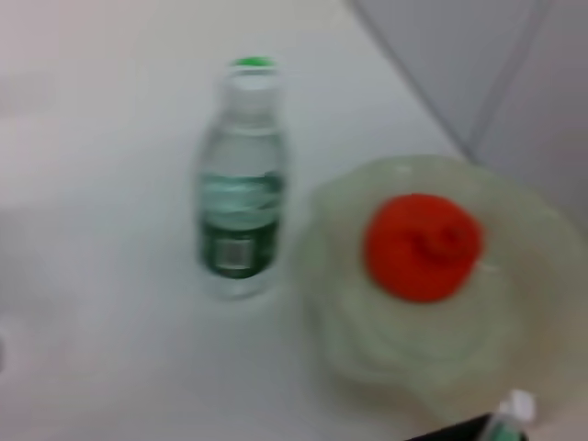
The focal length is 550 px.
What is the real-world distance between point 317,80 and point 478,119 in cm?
17.5

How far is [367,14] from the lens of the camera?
67.2cm

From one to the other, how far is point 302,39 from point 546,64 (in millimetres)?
293

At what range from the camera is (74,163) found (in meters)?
0.48

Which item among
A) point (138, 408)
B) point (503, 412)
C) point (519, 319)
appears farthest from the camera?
point (519, 319)

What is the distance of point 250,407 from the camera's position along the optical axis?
1.173 feet

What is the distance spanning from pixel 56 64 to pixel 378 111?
0.33 metres

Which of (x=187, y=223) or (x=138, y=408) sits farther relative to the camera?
(x=187, y=223)

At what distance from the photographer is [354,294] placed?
1.357ft

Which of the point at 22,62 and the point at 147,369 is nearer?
the point at 147,369

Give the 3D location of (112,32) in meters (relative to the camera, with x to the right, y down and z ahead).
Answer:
(-0.203, -0.205, 0.607)

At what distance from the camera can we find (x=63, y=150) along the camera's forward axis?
487 mm

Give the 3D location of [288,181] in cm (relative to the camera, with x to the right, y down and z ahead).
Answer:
(-1.1, -3.6, 49.3)

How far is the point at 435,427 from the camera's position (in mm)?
361

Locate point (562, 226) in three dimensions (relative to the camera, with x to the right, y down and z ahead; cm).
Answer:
(19.2, 0.3, 41.0)

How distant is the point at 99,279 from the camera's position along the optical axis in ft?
1.34

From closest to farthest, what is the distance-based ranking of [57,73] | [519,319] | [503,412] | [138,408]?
[503,412] < [138,408] < [519,319] < [57,73]

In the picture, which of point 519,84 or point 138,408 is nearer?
point 138,408

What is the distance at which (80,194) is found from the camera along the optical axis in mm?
457

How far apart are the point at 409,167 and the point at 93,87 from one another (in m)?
0.32

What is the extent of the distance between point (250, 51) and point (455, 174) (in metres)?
0.29

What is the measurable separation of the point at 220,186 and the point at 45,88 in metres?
0.30

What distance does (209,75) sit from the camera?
0.58 meters
